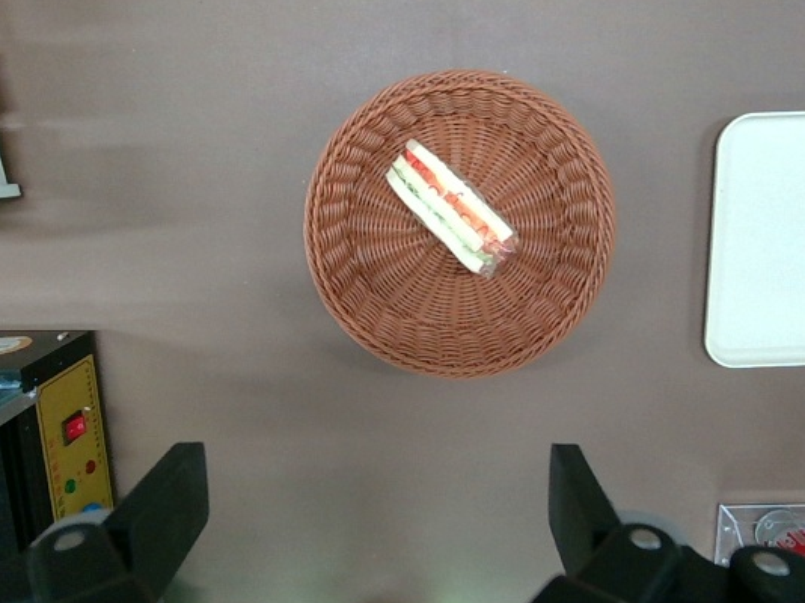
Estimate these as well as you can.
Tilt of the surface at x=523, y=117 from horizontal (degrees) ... 60
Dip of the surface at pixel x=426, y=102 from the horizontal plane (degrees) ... 63
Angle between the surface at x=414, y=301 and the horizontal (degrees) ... 6
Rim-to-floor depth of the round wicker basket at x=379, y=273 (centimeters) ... 4.9
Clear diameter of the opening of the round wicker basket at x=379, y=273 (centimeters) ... 27.4
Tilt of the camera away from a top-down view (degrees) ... 16
